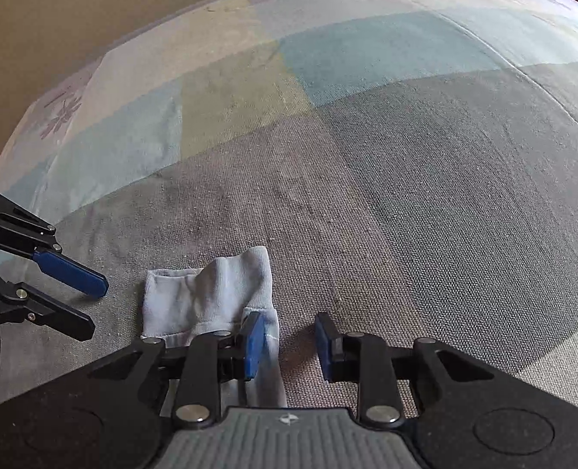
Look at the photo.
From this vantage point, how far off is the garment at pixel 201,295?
Approximately 17.0 centimeters
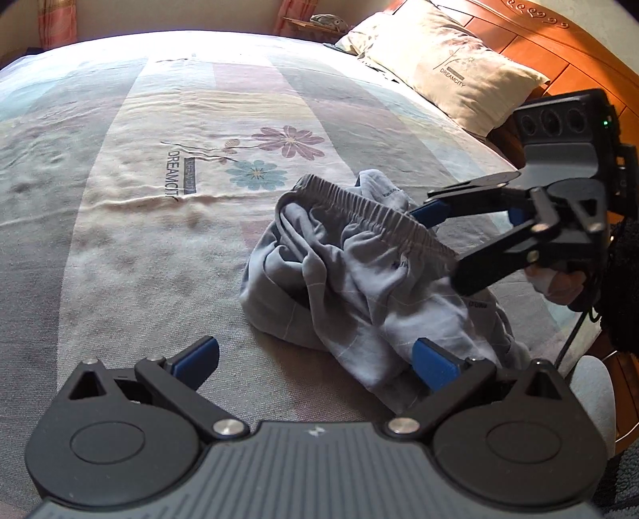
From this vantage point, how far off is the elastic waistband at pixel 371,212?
Approximately 21.3 centimeters
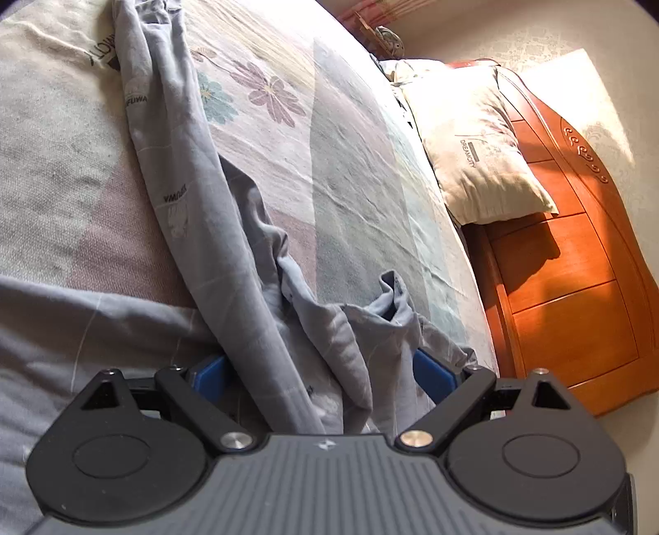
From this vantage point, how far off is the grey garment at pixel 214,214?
Approximately 14.6 centimeters
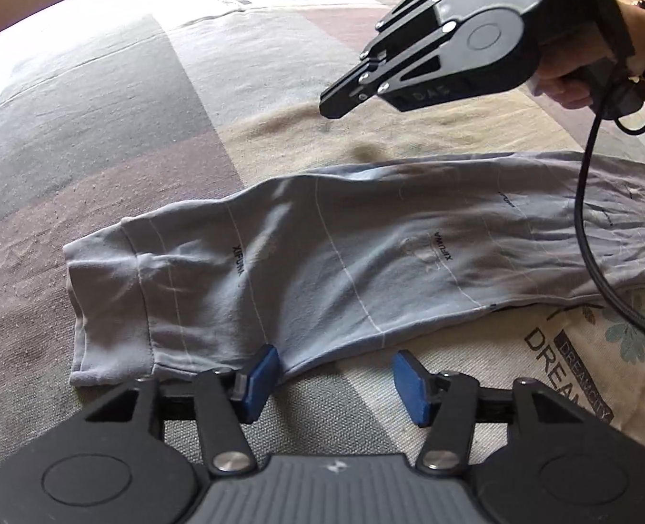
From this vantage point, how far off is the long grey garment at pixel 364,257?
Approximately 19.8 centimeters
